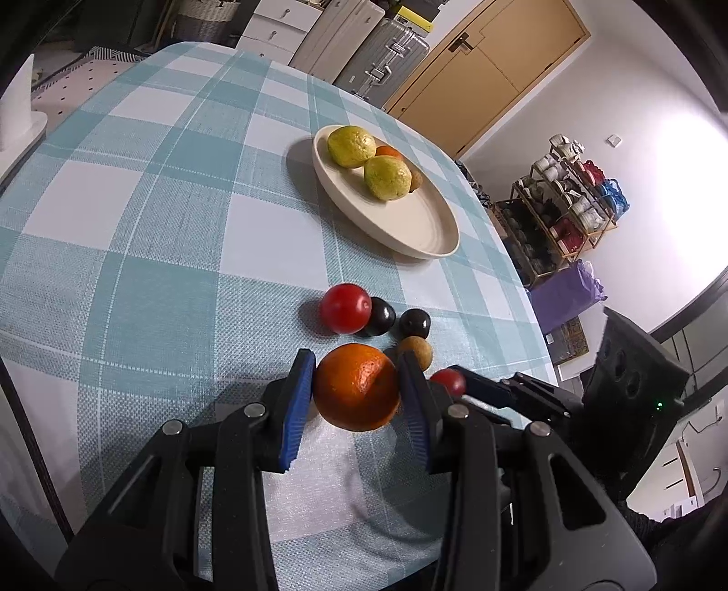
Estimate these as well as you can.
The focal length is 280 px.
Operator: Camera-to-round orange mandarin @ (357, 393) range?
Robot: Roughly 11.0 cm.
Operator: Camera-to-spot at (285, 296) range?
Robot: Roughly 19.4 cm.
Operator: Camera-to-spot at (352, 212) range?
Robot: Roughly 25.2 cm.
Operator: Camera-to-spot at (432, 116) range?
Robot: Roughly 265.7 cm.
